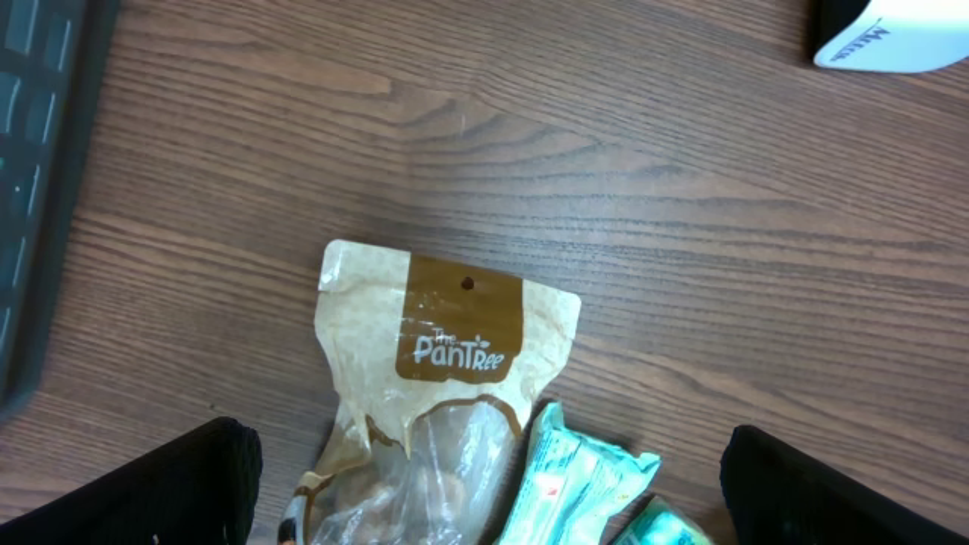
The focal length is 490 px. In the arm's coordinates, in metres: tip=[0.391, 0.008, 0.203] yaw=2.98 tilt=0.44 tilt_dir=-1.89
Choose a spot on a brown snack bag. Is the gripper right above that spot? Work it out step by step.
Brown snack bag: at (445, 335)
Spot straight below the gripper: (461, 333)
Gap right in the picture ≈ -0.008 m
Gap up in the picture ≈ 0.000 m
Picture right, in the arm's axes = (cos(yaw), sin(yaw)) = (cos(2.98), sin(2.98)) = (-0.987, 0.161)
Picture up, in the arm's axes = (-sin(yaw), cos(yaw)) = (-0.161, -0.987)
Move = gap right * picture right + gap up * picture up = -0.008 * (-0.987, 0.161) + 0.000 * (-0.161, -0.987) = (0.008, -0.001) m
Target = tip + move = (0.391, 0.008) + (0.008, -0.001) = (0.399, 0.007) m
Distance to move = sqrt(0.008^2 + (-0.001)^2) = 0.008 m
Lined up (within 0.02 m)? 0.008 < 0.02, so yes
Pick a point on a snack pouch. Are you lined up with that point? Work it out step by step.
Snack pouch: at (583, 479)
Spot straight below the gripper: (461, 333)
Gap right in the picture ≈ 0.071 m
Gap up in the picture ≈ -0.086 m
Picture right, in the arm's axes = (cos(yaw), sin(yaw)) = (cos(2.98), sin(2.98)) = (-0.987, 0.161)
Picture up, in the arm's axes = (-sin(yaw), cos(yaw)) = (-0.161, -0.987)
Move = gap right * picture right + gap up * picture up = 0.071 * (-0.987, 0.161) + (-0.086) * (-0.161, -0.987) = (-0.056, 0.096) m
Target = tip + move = (0.391, 0.008) + (-0.056, 0.096) = (0.335, 0.104) m
Distance to move = sqrt((-0.056)^2 + 0.096^2) = 0.111 m
Lined up (within 0.02 m)? 0.111 >= 0.02, so no
